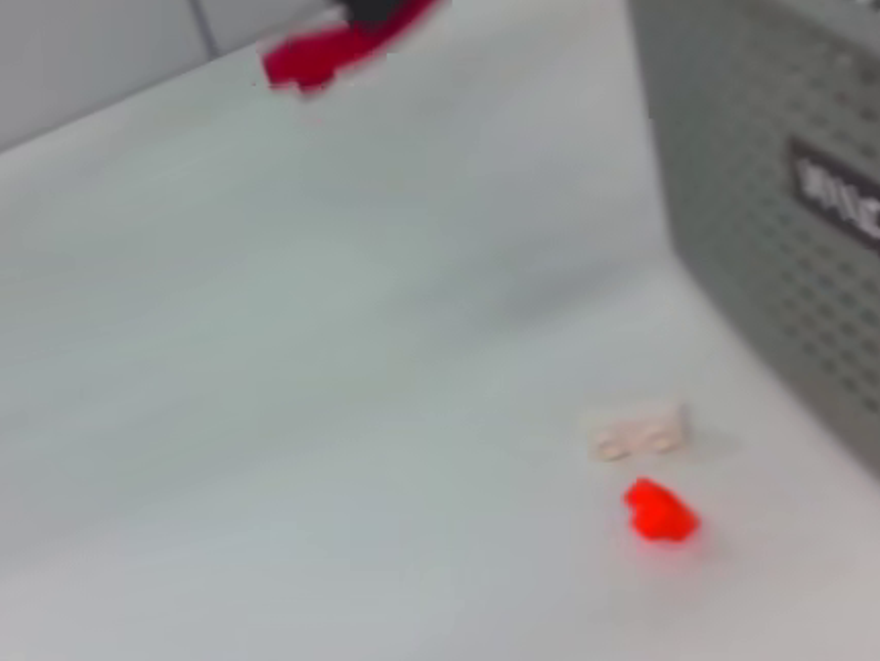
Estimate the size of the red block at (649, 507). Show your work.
True size ≈ 2.2 cm
Edge pixels: (630, 488), (682, 540)
Size in pixels = √((682 − 630)² + (540 − 488)²) = 74 px
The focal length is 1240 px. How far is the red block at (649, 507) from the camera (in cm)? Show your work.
Depth = focal length × true size ÷ size in pixels = 1240 × 2.2 ÷ 74 = 36.9 cm
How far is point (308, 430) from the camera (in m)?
0.489
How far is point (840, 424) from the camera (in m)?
0.383
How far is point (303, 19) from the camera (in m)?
0.810
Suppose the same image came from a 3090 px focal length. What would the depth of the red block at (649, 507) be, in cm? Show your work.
Depth = focal length × true size ÷ size in pixels = 3090 × 2.2 ÷ 74 = 91.9 cm
